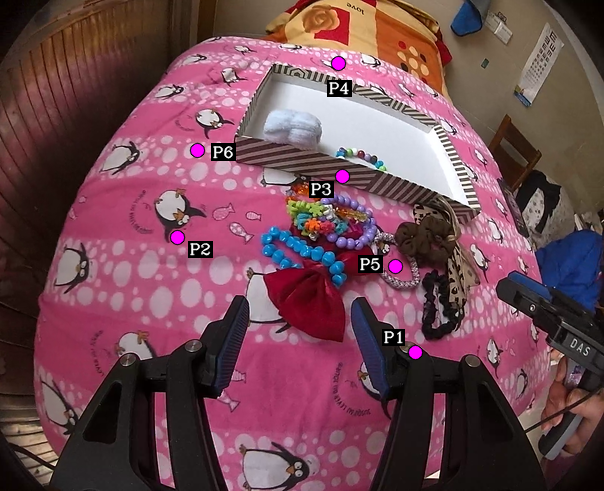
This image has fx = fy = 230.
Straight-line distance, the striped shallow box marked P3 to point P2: 17 cm.
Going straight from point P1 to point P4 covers 56 cm.
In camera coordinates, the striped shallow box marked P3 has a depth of 23 cm.
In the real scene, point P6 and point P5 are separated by 24 cm, point to point.
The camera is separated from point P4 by 40 cm.
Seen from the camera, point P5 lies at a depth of 22 cm.
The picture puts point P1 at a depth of 7 cm.
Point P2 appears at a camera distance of 18 cm.
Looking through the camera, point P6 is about 22 cm away.
